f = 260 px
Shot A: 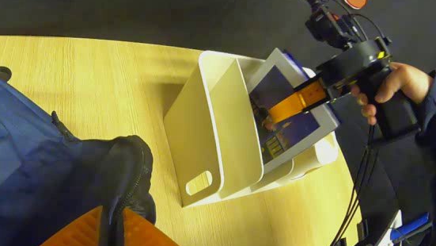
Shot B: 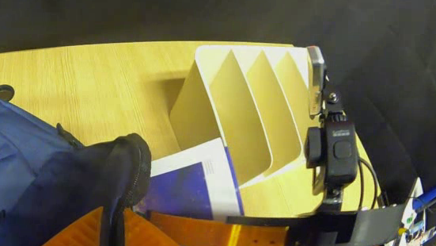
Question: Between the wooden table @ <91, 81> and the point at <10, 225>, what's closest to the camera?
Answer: The point at <10, 225>.

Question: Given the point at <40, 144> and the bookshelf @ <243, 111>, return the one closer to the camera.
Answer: The point at <40, 144>.

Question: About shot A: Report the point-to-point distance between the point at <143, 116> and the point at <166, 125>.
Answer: 5.1 centimeters.

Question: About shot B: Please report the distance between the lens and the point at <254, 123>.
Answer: 43.5 centimeters.

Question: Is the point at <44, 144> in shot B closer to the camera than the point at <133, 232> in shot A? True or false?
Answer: False.

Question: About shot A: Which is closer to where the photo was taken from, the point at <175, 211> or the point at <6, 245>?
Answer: The point at <6, 245>.

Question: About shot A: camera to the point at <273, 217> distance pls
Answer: 54.6 centimeters.

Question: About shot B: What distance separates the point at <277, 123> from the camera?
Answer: 49.8 centimeters.

